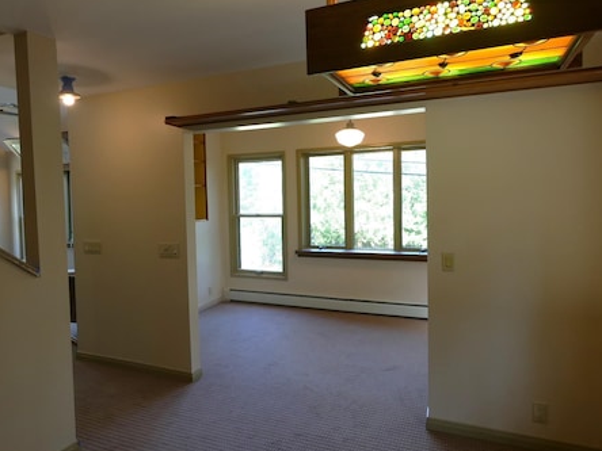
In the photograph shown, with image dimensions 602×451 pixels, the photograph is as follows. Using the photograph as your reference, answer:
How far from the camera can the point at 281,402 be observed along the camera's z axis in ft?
10.8

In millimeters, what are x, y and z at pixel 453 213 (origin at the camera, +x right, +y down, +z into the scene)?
(933, -79, 2722)

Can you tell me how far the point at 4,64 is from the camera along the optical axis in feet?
9.29

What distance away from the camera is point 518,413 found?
2710 mm

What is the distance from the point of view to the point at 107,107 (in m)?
3.67

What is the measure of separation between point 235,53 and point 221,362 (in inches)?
108

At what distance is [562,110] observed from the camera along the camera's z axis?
2.46 meters

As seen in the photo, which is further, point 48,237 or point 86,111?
point 86,111

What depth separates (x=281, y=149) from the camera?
5.79m

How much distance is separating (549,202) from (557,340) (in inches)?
31.2

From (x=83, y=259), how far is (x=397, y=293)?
11.7 feet

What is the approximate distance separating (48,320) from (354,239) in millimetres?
3889

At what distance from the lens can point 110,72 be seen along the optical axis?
311 cm

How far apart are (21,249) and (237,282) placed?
147 inches

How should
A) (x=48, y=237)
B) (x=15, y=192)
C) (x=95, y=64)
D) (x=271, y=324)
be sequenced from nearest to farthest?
(x=48, y=237)
(x=95, y=64)
(x=271, y=324)
(x=15, y=192)

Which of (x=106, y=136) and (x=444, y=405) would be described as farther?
(x=106, y=136)

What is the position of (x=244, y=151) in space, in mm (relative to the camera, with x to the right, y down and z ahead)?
(-801, -1051, 5975)

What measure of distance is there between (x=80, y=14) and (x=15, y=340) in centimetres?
178

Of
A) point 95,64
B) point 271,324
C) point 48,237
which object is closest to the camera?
point 48,237

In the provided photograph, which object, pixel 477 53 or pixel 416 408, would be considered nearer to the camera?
pixel 477 53

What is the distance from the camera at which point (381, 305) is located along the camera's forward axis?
17.9ft

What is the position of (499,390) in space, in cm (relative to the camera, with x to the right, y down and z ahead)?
(120, 100, 273)

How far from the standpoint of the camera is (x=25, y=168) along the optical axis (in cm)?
240
